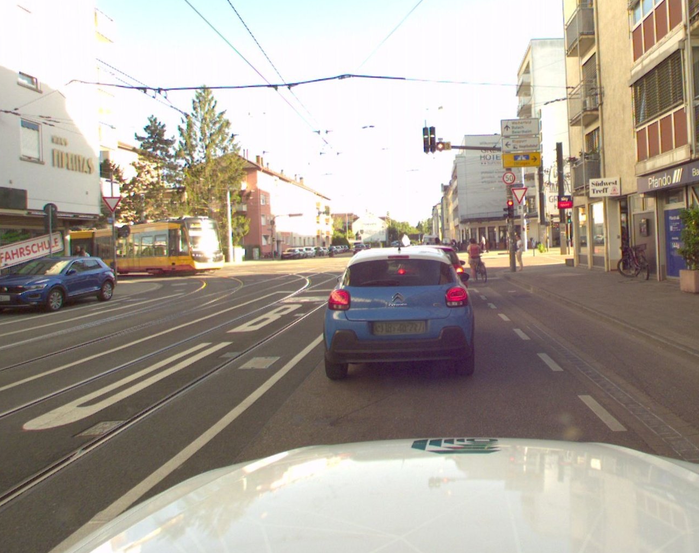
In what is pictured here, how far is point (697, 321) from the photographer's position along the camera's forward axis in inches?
288

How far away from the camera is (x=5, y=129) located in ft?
69.9

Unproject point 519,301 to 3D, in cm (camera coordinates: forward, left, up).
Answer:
(1259, -429, -62)

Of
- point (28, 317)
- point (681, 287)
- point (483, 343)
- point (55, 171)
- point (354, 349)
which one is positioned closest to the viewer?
point (354, 349)

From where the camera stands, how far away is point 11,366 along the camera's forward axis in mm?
8461

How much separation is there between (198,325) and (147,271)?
2593 centimetres

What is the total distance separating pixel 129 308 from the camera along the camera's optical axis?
16053 mm

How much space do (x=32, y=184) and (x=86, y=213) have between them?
3287 millimetres

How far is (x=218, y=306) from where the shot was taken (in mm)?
14668

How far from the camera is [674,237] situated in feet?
41.3

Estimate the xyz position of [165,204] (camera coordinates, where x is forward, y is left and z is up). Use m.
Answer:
(60.41, 18.65, 7.71)

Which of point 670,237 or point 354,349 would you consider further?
point 670,237

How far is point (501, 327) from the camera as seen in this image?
357 inches

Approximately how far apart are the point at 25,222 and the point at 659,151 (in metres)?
24.3

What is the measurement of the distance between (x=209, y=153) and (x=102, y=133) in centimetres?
3197

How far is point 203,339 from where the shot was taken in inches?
376

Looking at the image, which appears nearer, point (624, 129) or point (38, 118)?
point (624, 129)

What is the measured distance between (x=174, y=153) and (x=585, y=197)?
179 feet

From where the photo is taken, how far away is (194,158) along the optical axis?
6541 centimetres

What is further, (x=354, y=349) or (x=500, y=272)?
(x=500, y=272)

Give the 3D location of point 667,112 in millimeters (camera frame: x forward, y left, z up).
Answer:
(11255, -7645, 3872)

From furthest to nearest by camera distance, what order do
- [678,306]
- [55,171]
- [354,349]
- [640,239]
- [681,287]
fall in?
[55,171], [640,239], [681,287], [678,306], [354,349]

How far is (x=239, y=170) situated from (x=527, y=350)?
196 ft
